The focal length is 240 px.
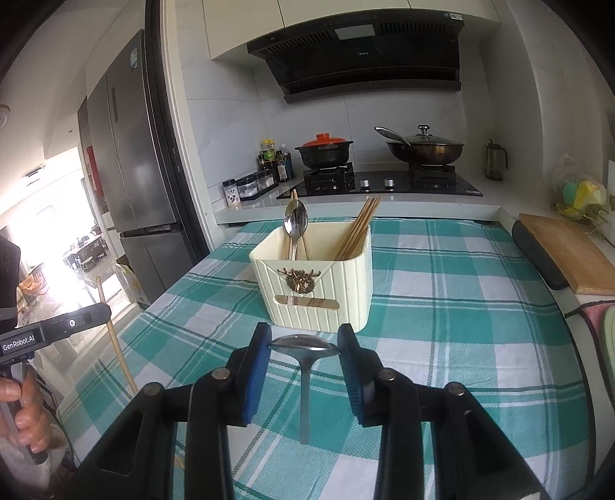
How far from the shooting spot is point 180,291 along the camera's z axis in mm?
530

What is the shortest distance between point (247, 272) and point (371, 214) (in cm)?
32.6

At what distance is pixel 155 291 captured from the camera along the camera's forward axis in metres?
1.416

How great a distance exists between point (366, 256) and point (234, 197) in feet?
2.492

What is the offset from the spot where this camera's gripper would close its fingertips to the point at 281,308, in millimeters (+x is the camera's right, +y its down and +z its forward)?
(-32, 27, 220)

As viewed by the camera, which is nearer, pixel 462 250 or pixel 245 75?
pixel 462 250

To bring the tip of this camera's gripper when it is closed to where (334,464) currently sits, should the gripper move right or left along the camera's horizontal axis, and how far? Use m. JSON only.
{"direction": "right", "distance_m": 0.031}

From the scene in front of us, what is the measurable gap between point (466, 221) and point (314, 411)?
25.02 inches

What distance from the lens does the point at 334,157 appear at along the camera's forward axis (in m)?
0.877

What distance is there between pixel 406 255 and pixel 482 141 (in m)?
0.955

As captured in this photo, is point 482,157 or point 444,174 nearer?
point 444,174

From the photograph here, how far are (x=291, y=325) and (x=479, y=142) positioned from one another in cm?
123.6

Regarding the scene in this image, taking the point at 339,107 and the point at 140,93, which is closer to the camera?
the point at 140,93

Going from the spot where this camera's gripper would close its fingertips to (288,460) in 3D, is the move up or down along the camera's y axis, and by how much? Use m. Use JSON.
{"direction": "down", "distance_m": 0.168}

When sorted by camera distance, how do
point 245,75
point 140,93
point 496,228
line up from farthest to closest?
point 245,75
point 140,93
point 496,228

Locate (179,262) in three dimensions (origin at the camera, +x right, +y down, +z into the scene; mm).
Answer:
(-623, -20, 1079)

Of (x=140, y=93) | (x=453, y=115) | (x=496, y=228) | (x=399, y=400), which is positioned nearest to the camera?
(x=399, y=400)

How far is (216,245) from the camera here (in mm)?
927

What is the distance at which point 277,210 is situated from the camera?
793mm

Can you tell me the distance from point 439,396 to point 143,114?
3.933 feet

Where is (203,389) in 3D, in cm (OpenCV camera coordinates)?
(-3.3, 4.1, 6.6)

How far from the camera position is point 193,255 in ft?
3.292

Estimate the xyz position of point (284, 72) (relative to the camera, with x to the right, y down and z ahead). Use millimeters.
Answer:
(-89, -918, 842)

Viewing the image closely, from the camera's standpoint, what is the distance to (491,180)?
767mm

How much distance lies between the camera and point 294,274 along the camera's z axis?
301 millimetres

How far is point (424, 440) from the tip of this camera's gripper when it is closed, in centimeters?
18.3

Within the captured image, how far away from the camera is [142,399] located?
0.182 ft
